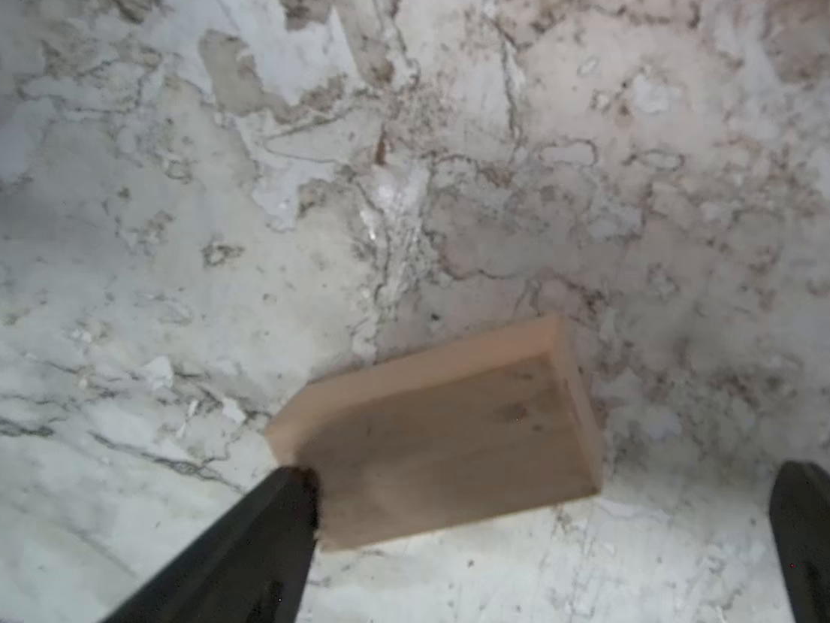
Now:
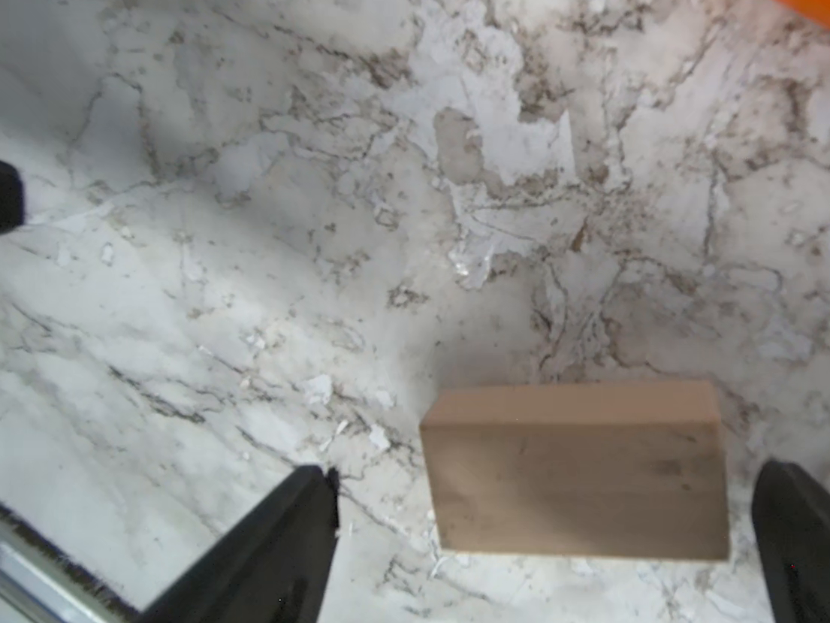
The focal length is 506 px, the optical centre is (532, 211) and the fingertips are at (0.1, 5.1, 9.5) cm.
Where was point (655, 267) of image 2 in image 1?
[465, 164]
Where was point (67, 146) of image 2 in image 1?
out of view
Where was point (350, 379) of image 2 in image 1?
[187, 355]
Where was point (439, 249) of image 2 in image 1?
[241, 193]
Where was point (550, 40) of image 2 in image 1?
out of view
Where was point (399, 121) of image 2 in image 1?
[163, 57]
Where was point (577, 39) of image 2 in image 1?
out of view
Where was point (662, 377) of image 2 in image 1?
[499, 286]
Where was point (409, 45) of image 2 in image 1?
out of view
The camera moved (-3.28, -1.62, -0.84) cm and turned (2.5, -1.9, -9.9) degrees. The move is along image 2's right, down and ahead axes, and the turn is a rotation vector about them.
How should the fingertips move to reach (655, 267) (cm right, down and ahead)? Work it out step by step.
Match in image 1: (465, 164)
Lens distortion: small
Corrected for the turn = (465, 164) rotated by (-2.5, 1.9, 9.9) degrees = (489, 177)
Shift in x = 489 − 655 = -166 px
Pixels from centre = 489 − 532 = -43 px
Depth = (focal length × move right − pixels from centre × move ahead) / shift = (506 × (-3.28) − (-43) × (-0.84)) / (-166) = (-1659.68 − 36.12) / (-166) = -1695.8 / (-166) = 10.2 cm
Right of the camera = (x − centre x) × depth / focal length = (655 − 532) × 10.2 / 506 = 2.5 cm
Down from the camera = (y − centre y) × depth / focal length = (267 − 211) × 10.2 / 506 = 1.1 cm
From the fingertips = (right, down, depth) − fingertips = (2.5, 1.1, 10.2) − (0.1, 5.1, 9.5) = (2.4, -4.0, 0.7) cm
Between the fingers? no
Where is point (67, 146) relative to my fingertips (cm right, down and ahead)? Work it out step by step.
Match in image 1: out of view, so can't triangulate
Depth ≈ 12.4 cm
Right of the camera = (x − centre x) × depth / focal length = (67 − 532) × 12.4 / 506 = -11.4 cm
Down from the camera = (y − centre y) × depth / focal length = (146 − 211) × 12.4 / 506 = -1.6 cm
From the fingertips = (right, down, depth) − fingertips = (-11.4, -1.6, 12.4) − (0.1, 5.1, 9.5) = (-11.5, -6.7, 2.9) cm
Between the fingers? no
